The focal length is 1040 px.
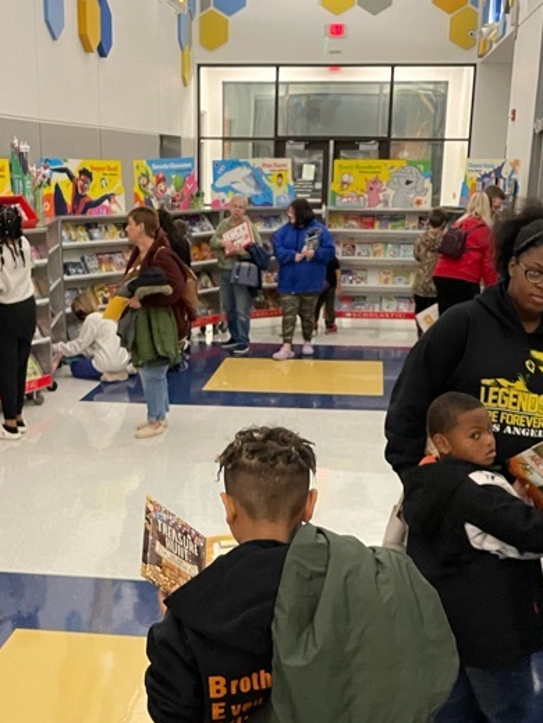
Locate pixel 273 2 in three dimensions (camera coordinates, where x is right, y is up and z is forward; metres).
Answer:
(0.02, 4.88, 15.06)

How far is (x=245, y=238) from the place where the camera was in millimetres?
10301

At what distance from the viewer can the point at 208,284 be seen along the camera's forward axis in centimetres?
1134

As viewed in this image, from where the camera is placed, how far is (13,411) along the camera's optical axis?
6.92 meters

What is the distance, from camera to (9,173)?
25.9ft

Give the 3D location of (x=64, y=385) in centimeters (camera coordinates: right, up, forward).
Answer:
(-174, -20, 877)

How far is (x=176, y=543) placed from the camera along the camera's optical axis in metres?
1.92

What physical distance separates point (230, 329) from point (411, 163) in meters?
3.43

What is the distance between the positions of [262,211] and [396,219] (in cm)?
163

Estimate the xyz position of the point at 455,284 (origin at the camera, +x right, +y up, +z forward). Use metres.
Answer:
(1.53, 0.62, 8.82)

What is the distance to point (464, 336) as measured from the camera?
9.12 feet

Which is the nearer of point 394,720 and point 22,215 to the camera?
point 394,720

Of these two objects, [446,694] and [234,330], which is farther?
[234,330]

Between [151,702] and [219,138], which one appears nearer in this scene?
[151,702]

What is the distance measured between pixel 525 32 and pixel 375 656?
10.0 m

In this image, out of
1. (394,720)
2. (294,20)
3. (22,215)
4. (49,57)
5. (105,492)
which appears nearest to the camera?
(394,720)

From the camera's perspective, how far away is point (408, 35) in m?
15.2

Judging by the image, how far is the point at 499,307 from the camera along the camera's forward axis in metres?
2.79

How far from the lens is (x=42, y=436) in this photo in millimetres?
7010

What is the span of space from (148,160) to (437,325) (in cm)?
873

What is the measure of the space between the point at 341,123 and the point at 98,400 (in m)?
8.86

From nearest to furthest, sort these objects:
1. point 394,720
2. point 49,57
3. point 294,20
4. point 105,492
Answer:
1. point 394,720
2. point 105,492
3. point 49,57
4. point 294,20

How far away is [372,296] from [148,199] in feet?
11.2
